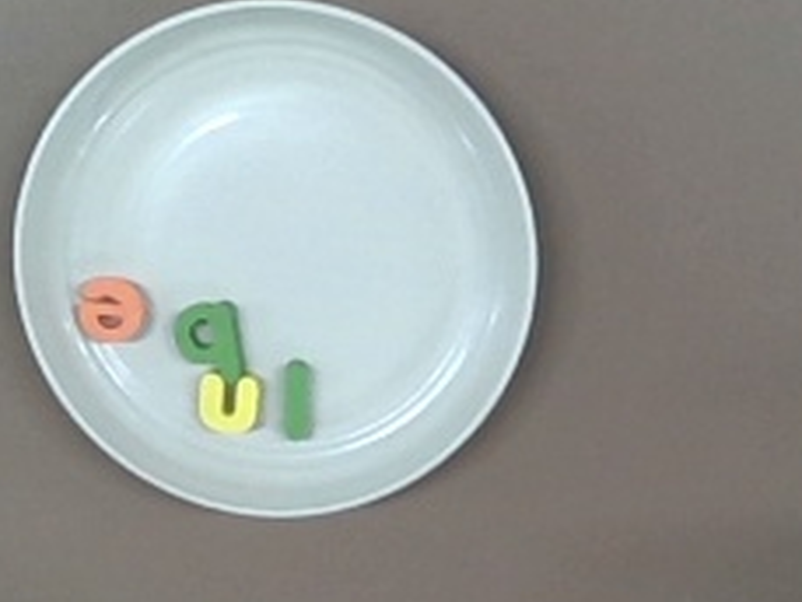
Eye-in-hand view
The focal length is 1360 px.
Operator: For this image, determine the depth of the plate @ (278, 236).
Options: 53 cm | 28 cm
Robot: 53 cm
Operator: Judging by the image, how wide do you think the plate @ (278, 236) is?
Options: 14 cm | 20 cm
Robot: 20 cm
